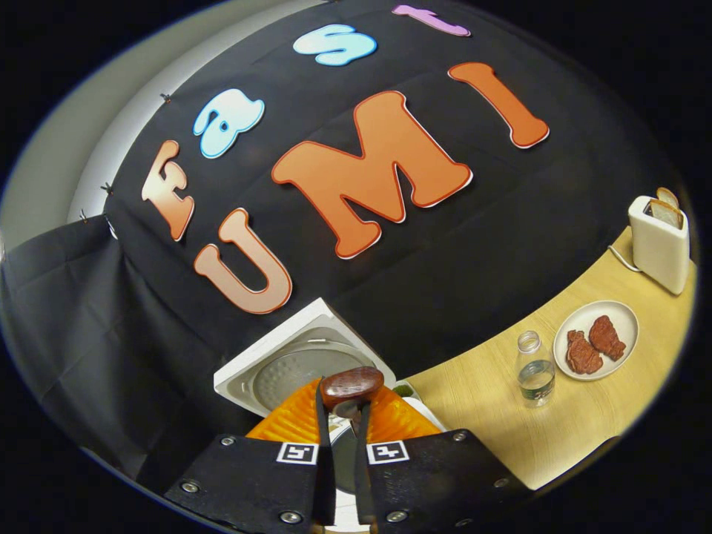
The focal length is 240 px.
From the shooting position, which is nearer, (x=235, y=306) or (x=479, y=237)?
(x=479, y=237)

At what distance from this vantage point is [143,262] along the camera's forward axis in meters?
0.644

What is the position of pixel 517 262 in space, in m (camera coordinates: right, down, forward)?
(0.391, -0.014, 0.477)

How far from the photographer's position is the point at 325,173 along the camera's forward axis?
0.466 metres

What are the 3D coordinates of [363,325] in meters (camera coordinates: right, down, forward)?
(0.021, 0.170, 0.595)

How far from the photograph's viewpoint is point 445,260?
19.86 inches

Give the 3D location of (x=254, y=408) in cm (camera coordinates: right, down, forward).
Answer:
(-14.4, 23.4, 26.5)

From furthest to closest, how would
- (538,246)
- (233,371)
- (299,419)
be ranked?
(538,246), (233,371), (299,419)

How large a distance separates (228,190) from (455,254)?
1.897ft

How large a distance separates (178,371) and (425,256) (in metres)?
0.880

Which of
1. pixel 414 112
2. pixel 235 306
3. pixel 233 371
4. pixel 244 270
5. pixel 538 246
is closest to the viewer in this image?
pixel 233 371

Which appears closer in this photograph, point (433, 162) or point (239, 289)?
point (433, 162)

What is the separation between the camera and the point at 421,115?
1.289 feet

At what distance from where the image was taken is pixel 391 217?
48.4cm

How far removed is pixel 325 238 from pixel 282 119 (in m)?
0.349

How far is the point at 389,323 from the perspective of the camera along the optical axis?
0.582 meters

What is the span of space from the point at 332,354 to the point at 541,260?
54.9 centimetres

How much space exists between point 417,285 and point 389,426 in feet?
1.561

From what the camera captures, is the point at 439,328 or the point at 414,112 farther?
the point at 439,328

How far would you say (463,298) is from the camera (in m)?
0.529

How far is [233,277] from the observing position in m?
0.611

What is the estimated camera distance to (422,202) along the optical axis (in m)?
0.464

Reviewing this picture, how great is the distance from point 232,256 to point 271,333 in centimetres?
41.1
